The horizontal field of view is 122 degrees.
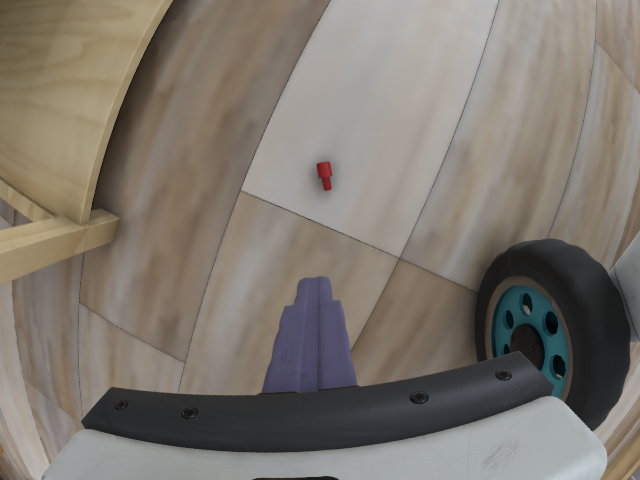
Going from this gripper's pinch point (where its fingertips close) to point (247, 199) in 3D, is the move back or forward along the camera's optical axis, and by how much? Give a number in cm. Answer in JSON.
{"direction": "forward", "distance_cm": 9.6}

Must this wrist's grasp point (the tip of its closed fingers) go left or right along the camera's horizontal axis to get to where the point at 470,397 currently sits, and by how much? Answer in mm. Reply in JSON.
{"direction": "right", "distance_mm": 39}

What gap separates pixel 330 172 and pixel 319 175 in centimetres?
1.1

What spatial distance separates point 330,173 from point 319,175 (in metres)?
0.011

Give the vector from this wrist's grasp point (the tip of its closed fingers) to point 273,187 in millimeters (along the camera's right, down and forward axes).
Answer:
(-44, -90, 94)

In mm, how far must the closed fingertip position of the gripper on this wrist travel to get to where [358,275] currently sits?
121

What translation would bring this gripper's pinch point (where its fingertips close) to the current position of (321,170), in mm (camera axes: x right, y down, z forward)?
(4, -103, 78)

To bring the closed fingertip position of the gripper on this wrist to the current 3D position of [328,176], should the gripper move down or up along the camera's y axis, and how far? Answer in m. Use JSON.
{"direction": "up", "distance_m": 0.098}

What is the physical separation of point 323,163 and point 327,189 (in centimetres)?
2.6

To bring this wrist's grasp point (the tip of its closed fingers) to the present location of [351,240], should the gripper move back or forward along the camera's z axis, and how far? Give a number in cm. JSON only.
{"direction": "forward", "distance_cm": 10.5}

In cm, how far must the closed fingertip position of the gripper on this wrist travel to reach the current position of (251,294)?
13.9

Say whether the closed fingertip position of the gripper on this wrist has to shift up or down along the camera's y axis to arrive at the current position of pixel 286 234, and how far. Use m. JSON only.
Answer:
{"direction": "up", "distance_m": 0.042}

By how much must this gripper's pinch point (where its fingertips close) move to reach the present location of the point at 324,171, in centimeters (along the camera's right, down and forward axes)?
(0.7, -10.2, 7.7)

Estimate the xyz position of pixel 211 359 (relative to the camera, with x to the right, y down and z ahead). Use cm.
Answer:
(-13.6, 15.0, 33.9)

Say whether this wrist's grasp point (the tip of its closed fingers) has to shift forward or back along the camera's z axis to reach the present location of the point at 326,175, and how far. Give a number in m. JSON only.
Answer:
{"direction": "forward", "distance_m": 0.078}

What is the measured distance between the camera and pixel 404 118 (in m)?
0.285

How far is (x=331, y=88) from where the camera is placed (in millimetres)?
279

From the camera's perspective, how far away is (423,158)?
11.55 inches

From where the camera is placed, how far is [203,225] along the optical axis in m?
0.305

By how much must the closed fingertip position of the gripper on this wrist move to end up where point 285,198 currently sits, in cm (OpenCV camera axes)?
(-3.2, -7.9, 9.6)
